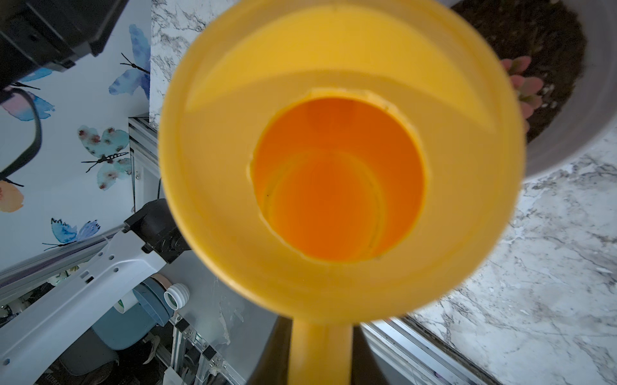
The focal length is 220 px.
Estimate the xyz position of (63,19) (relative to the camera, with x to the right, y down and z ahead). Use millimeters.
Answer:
(-122, -79, 106)

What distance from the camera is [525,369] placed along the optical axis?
28.8 centimetres

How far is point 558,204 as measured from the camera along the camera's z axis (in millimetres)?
227

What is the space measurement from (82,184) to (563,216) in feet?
2.67

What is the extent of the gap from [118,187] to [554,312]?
2.753ft

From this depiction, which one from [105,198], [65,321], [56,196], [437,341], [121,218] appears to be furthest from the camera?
[121,218]

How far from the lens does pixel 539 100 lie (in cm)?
13.9

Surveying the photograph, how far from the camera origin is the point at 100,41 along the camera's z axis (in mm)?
126

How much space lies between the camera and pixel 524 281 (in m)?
0.26

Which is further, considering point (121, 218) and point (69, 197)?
point (121, 218)

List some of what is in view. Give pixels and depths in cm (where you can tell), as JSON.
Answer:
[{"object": "pink-leaved plant", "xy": [521, 83], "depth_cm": 14.1}, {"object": "can", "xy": [341, 180]}]

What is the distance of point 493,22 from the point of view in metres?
0.15

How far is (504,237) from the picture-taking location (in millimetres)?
256

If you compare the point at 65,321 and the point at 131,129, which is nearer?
the point at 65,321

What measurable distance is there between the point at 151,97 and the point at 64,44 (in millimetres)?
409

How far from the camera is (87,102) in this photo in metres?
0.43

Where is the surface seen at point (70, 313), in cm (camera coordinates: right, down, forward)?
(-28.0, 13.3, 25.2)

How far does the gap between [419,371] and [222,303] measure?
450 mm
